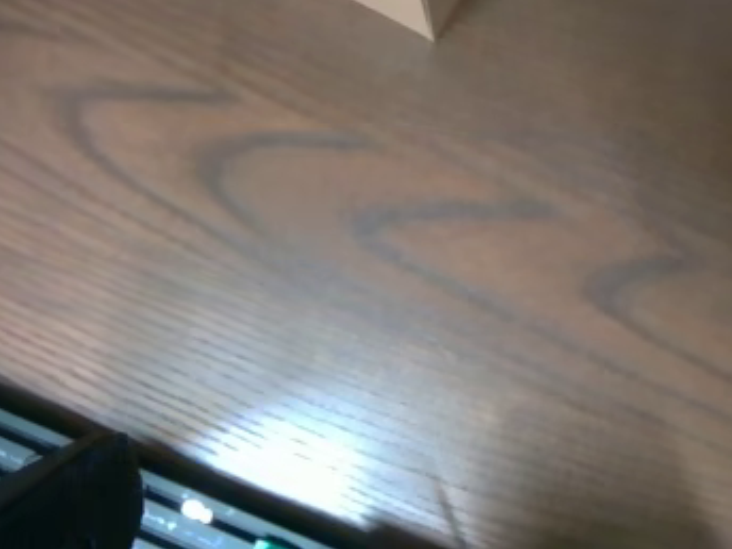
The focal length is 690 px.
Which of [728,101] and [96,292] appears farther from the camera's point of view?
[96,292]

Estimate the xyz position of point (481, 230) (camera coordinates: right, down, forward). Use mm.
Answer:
(66, -25, 384)

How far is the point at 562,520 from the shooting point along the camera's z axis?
36.8cm

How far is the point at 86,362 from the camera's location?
0.421 meters

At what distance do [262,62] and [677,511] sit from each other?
0.344 meters

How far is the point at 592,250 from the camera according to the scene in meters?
0.372

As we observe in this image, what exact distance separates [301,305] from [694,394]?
22.3 cm

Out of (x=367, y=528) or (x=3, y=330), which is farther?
(x=3, y=330)

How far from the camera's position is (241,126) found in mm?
412

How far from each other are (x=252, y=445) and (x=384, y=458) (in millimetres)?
74

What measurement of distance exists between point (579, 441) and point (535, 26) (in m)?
0.236

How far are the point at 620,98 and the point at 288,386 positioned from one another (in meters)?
0.248

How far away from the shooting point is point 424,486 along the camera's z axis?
383 mm

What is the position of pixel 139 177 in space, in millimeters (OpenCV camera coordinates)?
(-130, -57, 421)

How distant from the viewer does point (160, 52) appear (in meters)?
0.424

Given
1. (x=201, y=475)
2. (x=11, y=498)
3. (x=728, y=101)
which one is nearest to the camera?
(x=11, y=498)

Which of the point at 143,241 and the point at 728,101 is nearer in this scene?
the point at 728,101

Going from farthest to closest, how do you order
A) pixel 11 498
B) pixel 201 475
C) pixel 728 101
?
pixel 201 475 > pixel 728 101 > pixel 11 498

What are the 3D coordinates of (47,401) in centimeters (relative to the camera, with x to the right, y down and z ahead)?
(-17.8, 7.1, 42.4)

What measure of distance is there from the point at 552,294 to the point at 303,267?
0.141 meters

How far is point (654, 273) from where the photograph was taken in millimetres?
365

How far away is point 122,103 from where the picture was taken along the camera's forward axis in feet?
1.398

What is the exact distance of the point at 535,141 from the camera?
38.1cm
